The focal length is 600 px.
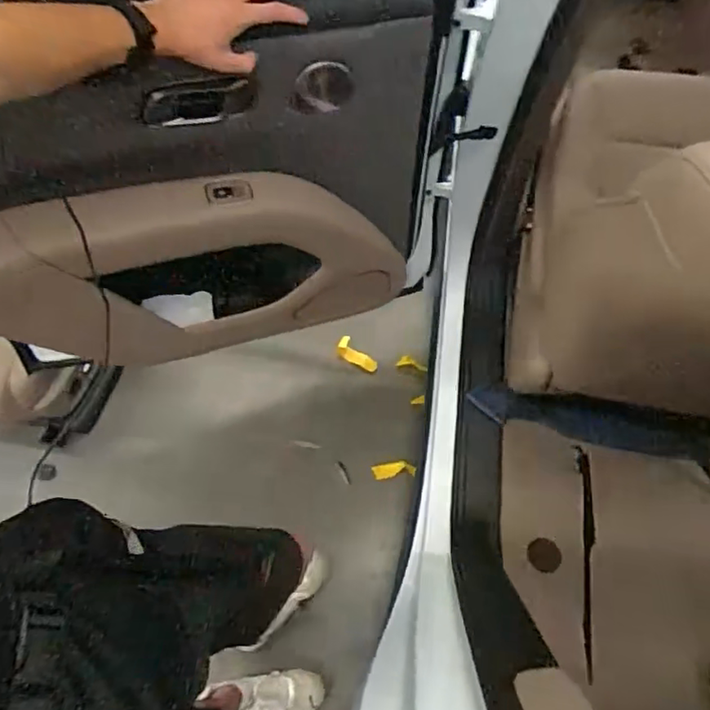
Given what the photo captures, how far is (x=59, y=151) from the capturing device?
2.470 ft

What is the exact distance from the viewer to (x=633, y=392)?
1.117 meters

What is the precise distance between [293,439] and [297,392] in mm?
132

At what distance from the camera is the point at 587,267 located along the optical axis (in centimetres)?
112.0

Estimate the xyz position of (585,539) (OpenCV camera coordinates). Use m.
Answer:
(0.417, 0.332, 1.080)

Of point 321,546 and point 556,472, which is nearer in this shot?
point 556,472

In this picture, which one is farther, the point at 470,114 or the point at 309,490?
the point at 309,490

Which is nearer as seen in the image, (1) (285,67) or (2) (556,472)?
(1) (285,67)

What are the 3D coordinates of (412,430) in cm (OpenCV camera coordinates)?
(15.1, 19.8, 157.0)

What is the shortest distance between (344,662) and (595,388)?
0.800 m

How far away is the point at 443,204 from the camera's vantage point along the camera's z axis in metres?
1.301

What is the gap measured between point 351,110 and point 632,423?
77.6 centimetres

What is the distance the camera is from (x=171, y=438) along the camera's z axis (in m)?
1.631

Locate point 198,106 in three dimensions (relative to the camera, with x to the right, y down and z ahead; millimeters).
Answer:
(-196, -312, 751)

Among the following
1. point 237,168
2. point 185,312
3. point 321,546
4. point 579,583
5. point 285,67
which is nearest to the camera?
point 285,67

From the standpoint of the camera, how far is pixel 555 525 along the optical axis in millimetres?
1117

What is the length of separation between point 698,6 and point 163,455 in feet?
5.616

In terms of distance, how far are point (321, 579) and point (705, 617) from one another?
777mm

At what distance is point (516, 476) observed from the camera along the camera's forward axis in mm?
1193

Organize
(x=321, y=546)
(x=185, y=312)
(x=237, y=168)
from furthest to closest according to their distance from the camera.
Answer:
(x=321, y=546) → (x=185, y=312) → (x=237, y=168)

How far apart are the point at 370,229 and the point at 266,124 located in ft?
0.947

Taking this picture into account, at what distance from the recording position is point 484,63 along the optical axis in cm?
98.7

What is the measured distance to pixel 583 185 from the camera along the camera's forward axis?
1087 millimetres
